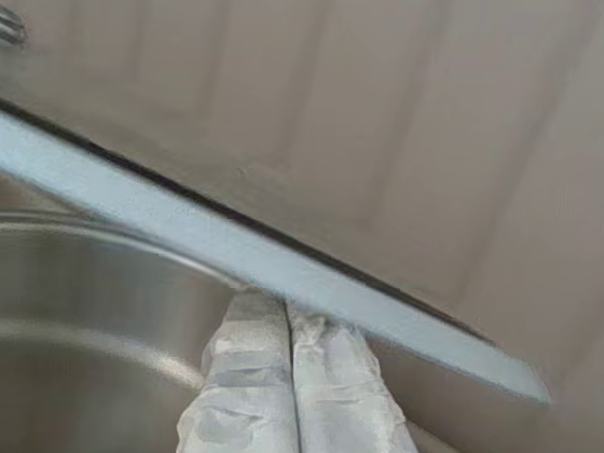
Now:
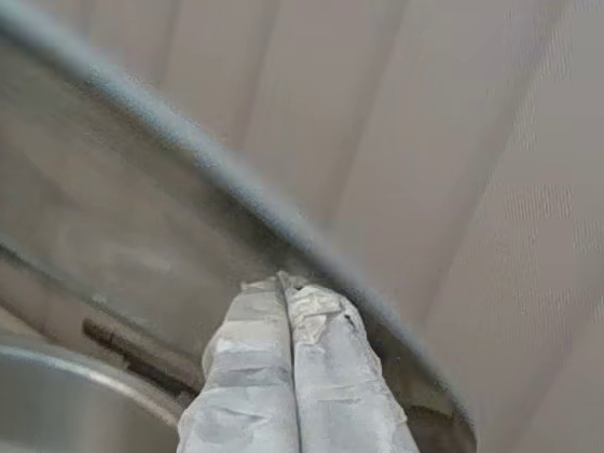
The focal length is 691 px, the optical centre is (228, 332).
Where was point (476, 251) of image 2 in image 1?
[572, 122]
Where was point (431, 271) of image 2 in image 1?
[523, 146]
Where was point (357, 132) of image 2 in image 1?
[448, 2]
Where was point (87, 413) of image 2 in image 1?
[173, 301]
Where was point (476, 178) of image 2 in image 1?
[575, 43]
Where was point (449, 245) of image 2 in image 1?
[543, 117]
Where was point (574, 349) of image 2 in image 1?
out of view
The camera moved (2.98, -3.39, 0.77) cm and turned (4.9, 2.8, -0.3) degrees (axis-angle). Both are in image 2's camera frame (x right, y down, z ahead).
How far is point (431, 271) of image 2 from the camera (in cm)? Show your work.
Match in image 1: (523, 146)
Lens distortion: small
Without the rotation = (523, 146) rotated by (-4.9, -2.8, 0.3) degrees = (480, 212)
Shift in y = 212 − 271 = -59 px
Pixels from centre = 212 − 332 = -120 px
Depth = (focal length × move down − pixels from centre × move ahead) ÷ shift = (691 × (-3.39) − (-120) × 0.77) ÷ (-59) = (-2342.49 − (-92.4)) ÷ (-59) = -2250.09 ÷ (-59) = 38.1 cm
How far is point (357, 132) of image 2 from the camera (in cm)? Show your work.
Match in image 1: (448, 2)
Lens distortion: small
Without the rotation = (448, 2) rotated by (-4.9, -2.8, 0.3) degrees = (406, 77)
Shift in y = 77 − 132 = -55 px
Pixels from centre = 77 − 332 = -255 px
Depth = (focal length × move down − pixels from centre × move ahead) ÷ shift = (691 × (-3.39) − (-255) × 0.77) ÷ (-55) = (-2342.49 − (-196.35)) ÷ (-55) = -2146.14 ÷ (-55) = 39.0 cm
